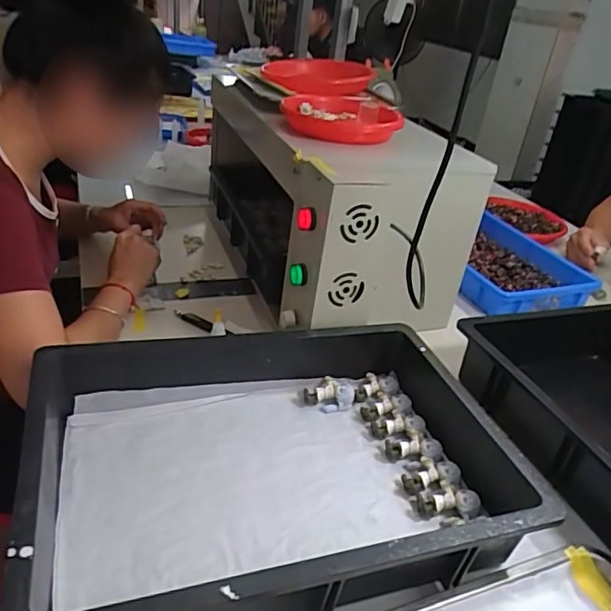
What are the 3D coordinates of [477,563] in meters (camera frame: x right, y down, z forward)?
(0.165, 0.248, 0.518)

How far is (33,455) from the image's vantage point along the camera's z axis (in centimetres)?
45.2

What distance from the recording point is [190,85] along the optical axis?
2.228m

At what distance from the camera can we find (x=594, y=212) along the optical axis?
54.84 inches

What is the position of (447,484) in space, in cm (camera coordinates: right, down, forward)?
(15.1, 19.1, 57.6)

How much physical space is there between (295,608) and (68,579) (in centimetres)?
19.2

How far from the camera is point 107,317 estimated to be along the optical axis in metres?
0.730

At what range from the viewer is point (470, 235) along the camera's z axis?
2.668 feet

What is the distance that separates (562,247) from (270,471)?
982 mm

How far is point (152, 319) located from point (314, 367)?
0.972 ft

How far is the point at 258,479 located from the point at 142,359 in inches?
7.08

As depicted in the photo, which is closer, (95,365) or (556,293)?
(95,365)

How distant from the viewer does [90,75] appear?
651mm

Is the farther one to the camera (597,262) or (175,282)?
(597,262)

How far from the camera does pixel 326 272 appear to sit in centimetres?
66.5

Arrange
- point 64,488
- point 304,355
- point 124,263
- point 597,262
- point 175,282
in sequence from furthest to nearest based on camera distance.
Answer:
point 597,262 → point 175,282 → point 124,263 → point 304,355 → point 64,488

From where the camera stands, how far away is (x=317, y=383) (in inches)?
27.29

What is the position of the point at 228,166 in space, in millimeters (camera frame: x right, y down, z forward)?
(-172, -312, 1214)

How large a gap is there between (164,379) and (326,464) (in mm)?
208

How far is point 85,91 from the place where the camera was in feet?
2.227

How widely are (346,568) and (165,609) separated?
5.18 inches

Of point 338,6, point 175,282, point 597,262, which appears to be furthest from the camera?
point 338,6

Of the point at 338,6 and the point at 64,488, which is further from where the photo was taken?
the point at 338,6
